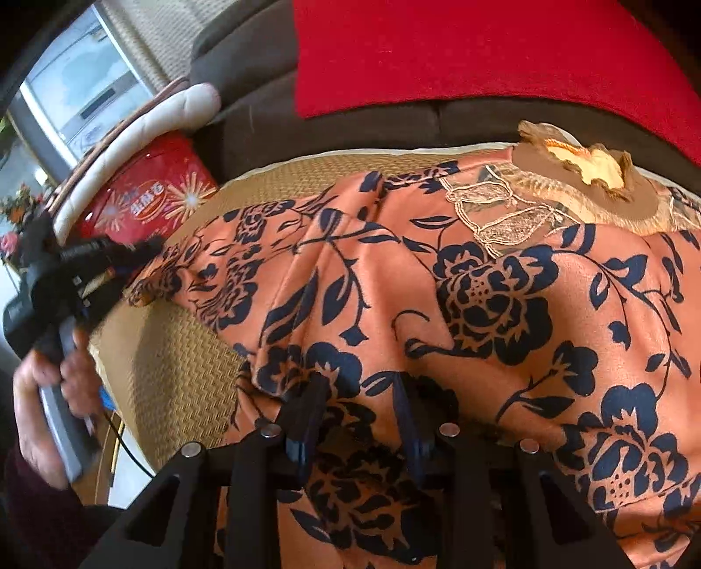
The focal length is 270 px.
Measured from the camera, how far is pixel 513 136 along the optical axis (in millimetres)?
236

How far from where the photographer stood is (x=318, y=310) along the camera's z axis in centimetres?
12.6

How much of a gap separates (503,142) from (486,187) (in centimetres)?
18.5

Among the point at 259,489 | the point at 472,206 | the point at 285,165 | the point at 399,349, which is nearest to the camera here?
the point at 259,489

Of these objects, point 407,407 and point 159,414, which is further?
point 159,414

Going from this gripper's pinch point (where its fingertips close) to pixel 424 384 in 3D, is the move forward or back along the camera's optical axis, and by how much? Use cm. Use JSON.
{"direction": "back", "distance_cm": 2.7}

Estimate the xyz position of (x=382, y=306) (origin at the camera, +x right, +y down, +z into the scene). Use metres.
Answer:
(0.012, 0.000, 0.116)

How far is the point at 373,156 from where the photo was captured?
29.7 cm

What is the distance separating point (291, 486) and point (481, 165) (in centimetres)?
22.3

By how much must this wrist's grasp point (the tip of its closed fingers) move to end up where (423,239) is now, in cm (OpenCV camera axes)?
(4.2, -7.8, 3.0)

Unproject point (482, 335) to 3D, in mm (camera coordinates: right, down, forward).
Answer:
(55, 12, 107)

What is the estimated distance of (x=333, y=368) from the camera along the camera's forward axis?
11.2cm

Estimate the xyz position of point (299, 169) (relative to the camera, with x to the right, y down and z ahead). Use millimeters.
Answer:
(-80, -199, 345)

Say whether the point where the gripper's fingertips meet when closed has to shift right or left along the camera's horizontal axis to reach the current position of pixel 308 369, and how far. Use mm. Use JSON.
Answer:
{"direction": "left", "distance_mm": 22}

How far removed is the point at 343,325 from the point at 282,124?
44.5 cm

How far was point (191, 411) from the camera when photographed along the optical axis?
0.538ft

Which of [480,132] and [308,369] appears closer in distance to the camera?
[308,369]

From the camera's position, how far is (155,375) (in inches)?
8.04

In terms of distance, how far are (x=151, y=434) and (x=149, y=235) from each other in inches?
16.96

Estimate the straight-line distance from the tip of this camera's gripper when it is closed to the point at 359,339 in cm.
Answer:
2.8

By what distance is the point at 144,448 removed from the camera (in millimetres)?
165

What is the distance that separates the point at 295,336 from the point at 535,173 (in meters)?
0.18

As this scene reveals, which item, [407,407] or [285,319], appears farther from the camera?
[285,319]

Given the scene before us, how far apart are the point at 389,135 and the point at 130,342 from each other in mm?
462

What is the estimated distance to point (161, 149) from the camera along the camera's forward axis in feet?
1.22

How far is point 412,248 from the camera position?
15.9 centimetres

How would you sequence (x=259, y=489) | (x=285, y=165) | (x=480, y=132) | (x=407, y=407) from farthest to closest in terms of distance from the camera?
1. (x=285, y=165)
2. (x=480, y=132)
3. (x=407, y=407)
4. (x=259, y=489)
